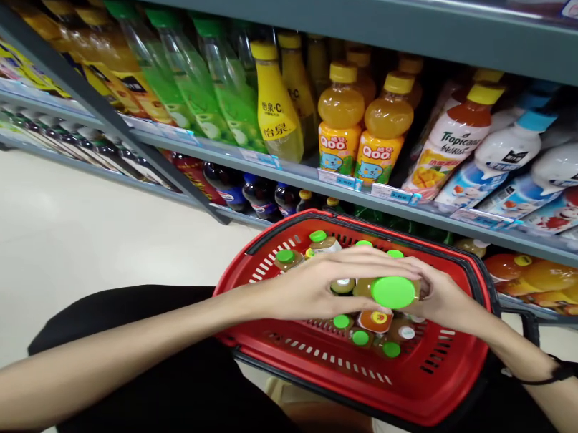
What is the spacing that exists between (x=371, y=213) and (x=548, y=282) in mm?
469

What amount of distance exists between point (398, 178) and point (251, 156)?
0.271 metres

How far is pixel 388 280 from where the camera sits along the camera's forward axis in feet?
0.615

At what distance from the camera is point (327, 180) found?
0.395 metres

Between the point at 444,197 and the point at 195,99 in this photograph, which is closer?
the point at 444,197

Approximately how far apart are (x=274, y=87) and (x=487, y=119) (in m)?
0.268

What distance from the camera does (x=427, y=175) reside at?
0.289 metres

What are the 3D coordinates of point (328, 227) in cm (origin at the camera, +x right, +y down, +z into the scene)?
(9.8, 3.5, 55.5)

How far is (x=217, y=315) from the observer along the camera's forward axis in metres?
0.223

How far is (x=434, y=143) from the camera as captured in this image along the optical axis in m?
0.247

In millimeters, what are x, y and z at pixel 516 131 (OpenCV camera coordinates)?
(238, -122, 194)

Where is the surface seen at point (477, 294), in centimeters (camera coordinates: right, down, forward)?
(34.9, 19.6, 34.3)

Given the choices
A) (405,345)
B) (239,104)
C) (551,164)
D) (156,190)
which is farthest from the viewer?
(156,190)

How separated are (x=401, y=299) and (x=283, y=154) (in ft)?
1.147

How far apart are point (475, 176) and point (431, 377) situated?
1.505 feet

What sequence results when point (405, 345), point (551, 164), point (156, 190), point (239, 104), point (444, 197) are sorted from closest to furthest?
point (551, 164)
point (444, 197)
point (239, 104)
point (405, 345)
point (156, 190)

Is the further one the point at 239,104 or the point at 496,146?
the point at 239,104

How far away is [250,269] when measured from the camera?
50.0cm

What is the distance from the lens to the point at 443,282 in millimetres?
229

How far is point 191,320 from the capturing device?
0.748 feet

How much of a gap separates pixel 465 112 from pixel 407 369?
606 mm

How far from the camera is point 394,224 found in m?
0.501

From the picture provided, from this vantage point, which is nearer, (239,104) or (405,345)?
(239,104)
